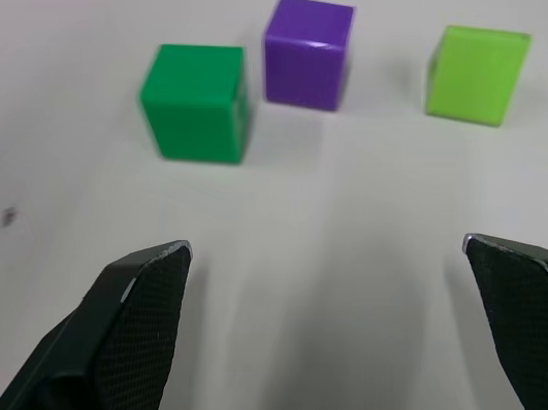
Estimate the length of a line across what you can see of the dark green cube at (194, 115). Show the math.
Physical size ≈ 3.8 cm
Edge pixels: (193, 160), (198, 45)
Size in the image = √((198 − 193)² + (160 − 45)²) = 115 px
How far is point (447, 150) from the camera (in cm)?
14.8
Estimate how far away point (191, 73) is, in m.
0.126
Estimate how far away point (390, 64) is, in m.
0.174
